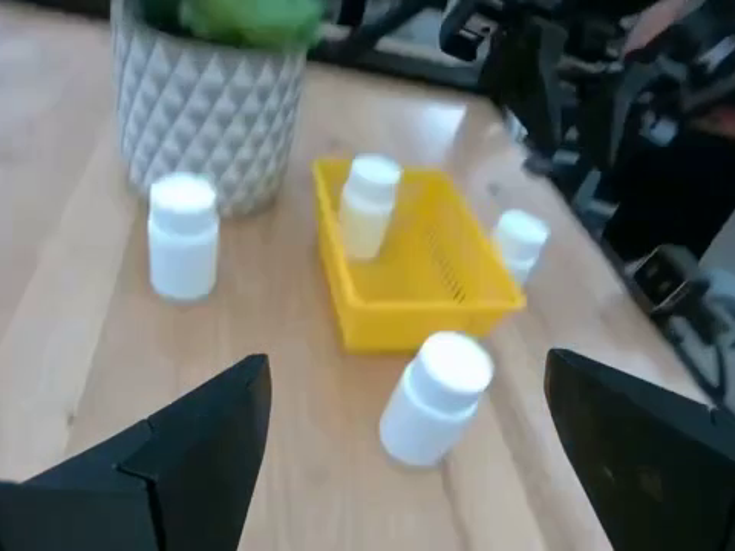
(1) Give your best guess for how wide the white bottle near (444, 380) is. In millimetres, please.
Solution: 38 millimetres
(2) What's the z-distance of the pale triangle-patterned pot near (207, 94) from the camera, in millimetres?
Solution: 312 millimetres
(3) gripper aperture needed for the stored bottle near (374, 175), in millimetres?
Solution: 36 millimetres
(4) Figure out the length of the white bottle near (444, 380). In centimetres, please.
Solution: 7.6 centimetres
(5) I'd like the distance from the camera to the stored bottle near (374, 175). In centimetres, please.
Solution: 34.6 centimetres
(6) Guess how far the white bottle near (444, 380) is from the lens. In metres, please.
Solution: 0.228 metres
